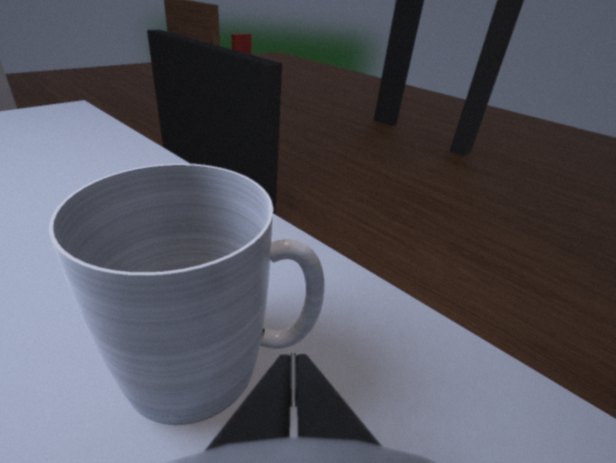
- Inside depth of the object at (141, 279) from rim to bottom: 0.104 m
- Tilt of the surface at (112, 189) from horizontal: 90°
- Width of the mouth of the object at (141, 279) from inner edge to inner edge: 0.088 m
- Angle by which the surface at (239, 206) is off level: 89°
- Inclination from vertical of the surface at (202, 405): 8°
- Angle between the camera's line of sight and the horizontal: 34°
